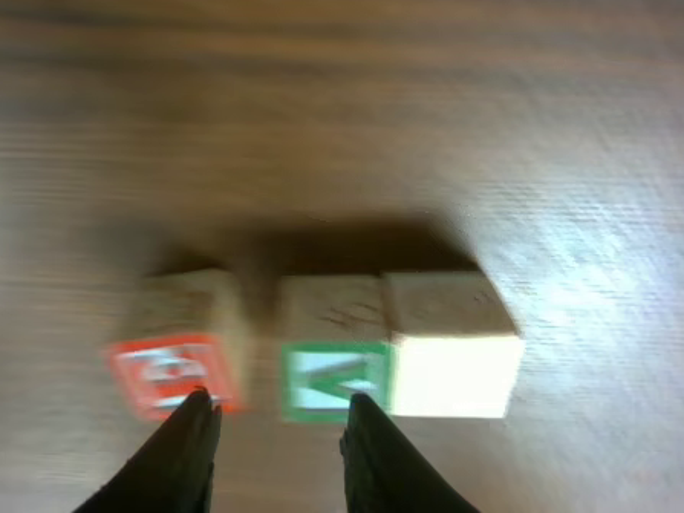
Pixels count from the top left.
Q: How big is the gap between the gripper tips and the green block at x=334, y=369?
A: 41 millimeters.
